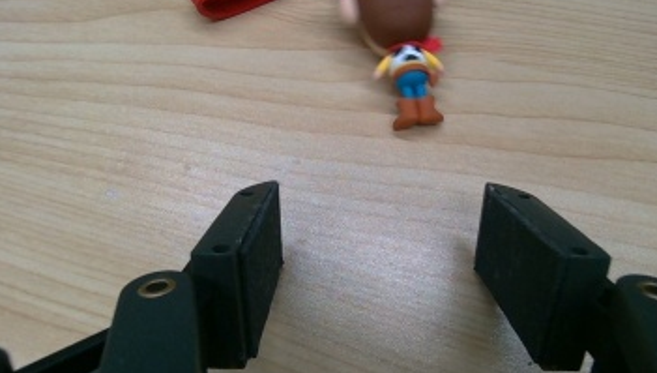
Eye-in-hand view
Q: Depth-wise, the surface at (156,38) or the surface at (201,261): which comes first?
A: That's the surface at (201,261).
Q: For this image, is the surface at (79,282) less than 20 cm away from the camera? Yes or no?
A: yes
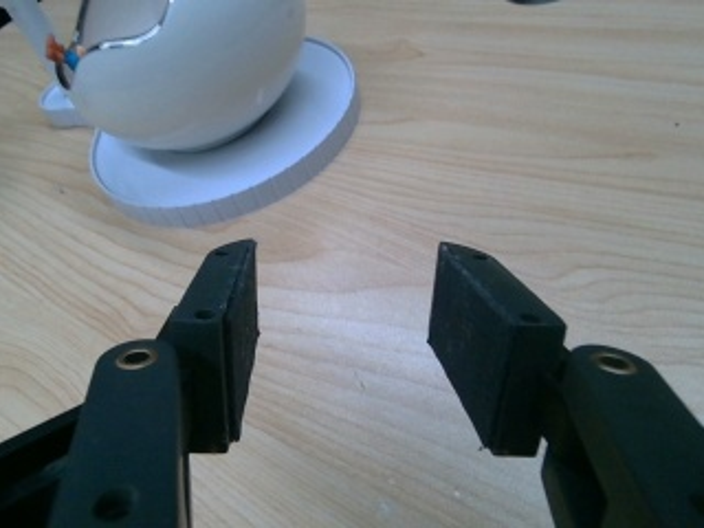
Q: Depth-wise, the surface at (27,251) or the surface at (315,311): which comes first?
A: That's the surface at (315,311).
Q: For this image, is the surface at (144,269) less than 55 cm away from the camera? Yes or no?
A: yes
